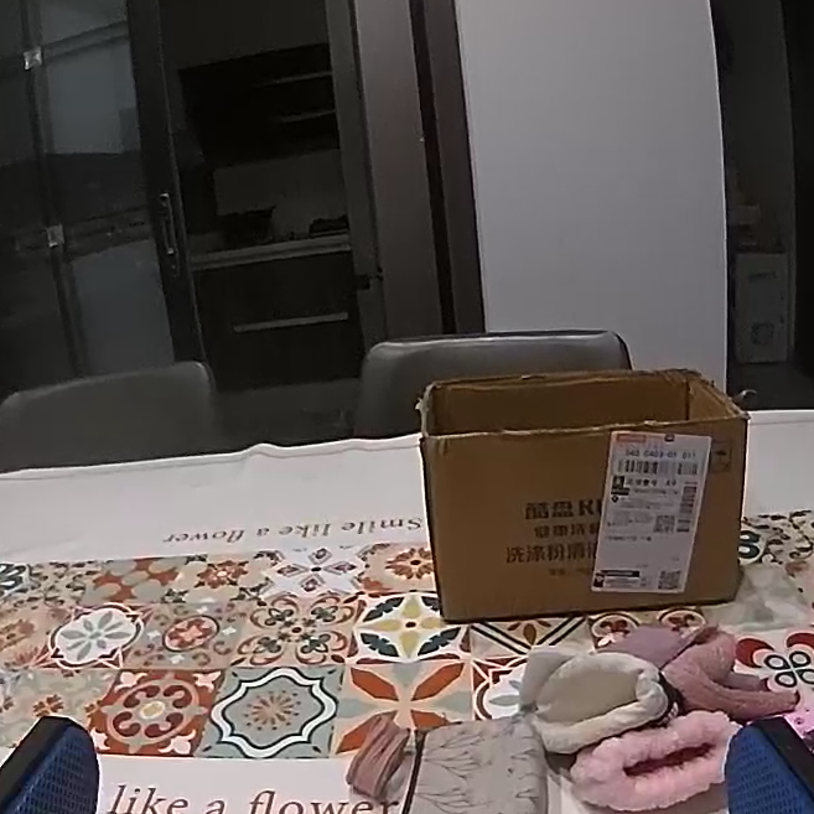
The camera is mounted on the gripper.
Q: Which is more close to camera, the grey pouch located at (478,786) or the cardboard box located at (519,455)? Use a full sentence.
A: Of the grey pouch located at (478,786) and the cardboard box located at (519,455), the lower depth value goes to the grey pouch.
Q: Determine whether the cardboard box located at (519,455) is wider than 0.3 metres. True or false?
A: false
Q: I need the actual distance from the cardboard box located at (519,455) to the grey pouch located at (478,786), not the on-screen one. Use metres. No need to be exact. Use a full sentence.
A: Taking depth into account, the cardboard box located at (519,455) and the grey pouch located at (478,786) are 0.22 metres apart.
